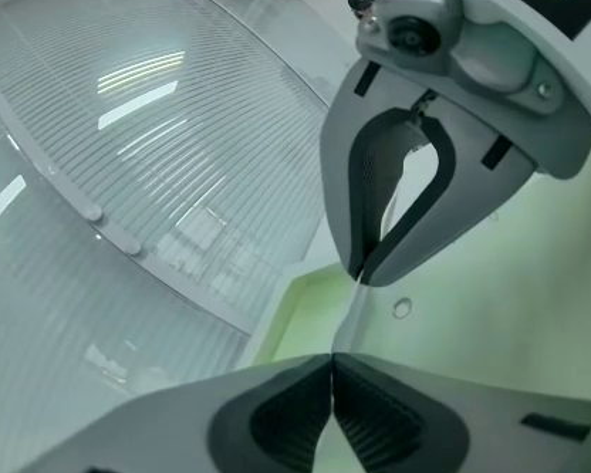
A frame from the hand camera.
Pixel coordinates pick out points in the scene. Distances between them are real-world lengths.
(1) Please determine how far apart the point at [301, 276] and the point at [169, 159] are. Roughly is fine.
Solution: roughly 363 millimeters
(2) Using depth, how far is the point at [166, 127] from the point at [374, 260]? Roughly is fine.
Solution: roughly 526 millimeters
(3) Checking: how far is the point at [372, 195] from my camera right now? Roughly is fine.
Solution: roughly 122 millimeters
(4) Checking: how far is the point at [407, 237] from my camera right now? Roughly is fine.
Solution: roughly 98 millimeters
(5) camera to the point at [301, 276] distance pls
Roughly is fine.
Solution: roughly 355 millimeters
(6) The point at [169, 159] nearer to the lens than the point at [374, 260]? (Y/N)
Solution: N
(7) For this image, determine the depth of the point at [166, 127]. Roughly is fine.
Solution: roughly 428 millimeters
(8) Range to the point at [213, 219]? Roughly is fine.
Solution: roughly 447 millimeters
